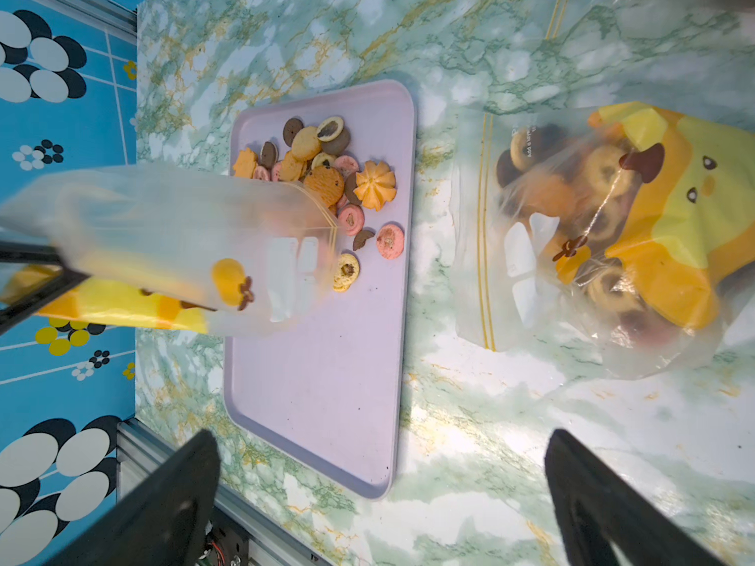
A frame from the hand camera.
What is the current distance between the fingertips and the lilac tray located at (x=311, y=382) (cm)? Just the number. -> 30.0
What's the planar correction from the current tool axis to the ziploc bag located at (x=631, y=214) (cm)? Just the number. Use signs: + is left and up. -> [-14.2, 2.4]
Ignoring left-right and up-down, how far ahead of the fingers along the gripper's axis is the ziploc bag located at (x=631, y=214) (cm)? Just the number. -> 11.7
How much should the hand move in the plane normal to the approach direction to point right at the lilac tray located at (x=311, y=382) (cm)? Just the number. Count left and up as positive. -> [7.0, -19.6]
